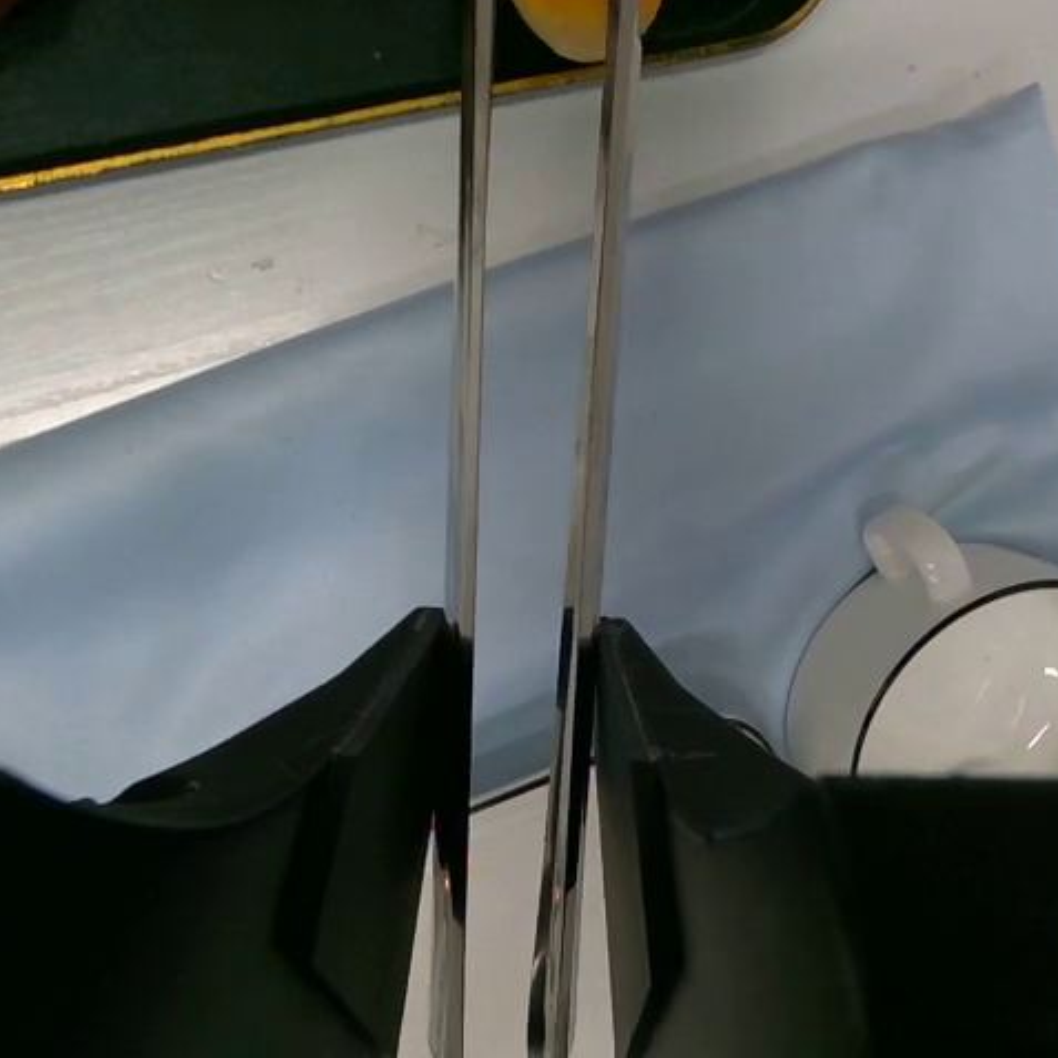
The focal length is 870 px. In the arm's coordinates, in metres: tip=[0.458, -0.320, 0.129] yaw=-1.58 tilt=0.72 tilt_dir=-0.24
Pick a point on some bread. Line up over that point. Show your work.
Bread: at (566, 27)
Spot straight below the gripper: (462, 528)
Gap right in the picture ≈ 0.019 m
Gap up in the picture ≈ 0.115 m
Picture right, in the arm's axes = (cos(yaw), sin(yaw)) = (cos(-1.58), sin(-1.58)) = (-0.009, -1.000)
Picture up, in the arm's axes = (-sin(yaw), cos(yaw)) = (1.000, -0.009)
Move = gap right · picture right + gap up · picture up = 0.019 · (-0.009, -1.000) + 0.115 · (1.000, -0.009) = (0.115, -0.020) m
Goal = tip + move = (0.458, -0.320) + (0.115, -0.020) = (0.573, -0.340) m
Distance to move = √(0.115² + (-0.020)²) = 0.117 m
Lined up already (within 0.02 m)? 0.117 ≥ 0.02, so no
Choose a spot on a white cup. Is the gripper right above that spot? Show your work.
White cup: at (972, 659)
Spot straight below the gripper: (462, 528)
Gap right in the picture ≈ 0.157 m
Gap up in the picture ≈ -0.045 m
Picture right, in the arm's axes = (cos(yaw), sin(yaw)) = (cos(-1.58), sin(-1.58)) = (-0.009, -1.000)
Picture up, in the arm's axes = (-sin(yaw), cos(yaw)) = (1.000, -0.009)
Move = gap right · picture right + gap up · picture up = 0.157 · (-0.009, -1.000) + (-0.045) · (1.000, -0.009) = (-0.046, -0.157) m
Goal = tip + move = (0.458, -0.320) + (-0.046, -0.157) = (0.412, -0.477) m
Distance to move = √((-0.046)² + (-0.157)²) = 0.164 m
Lined up (within 0.02 m)? 0.164 ≥ 0.02, so no
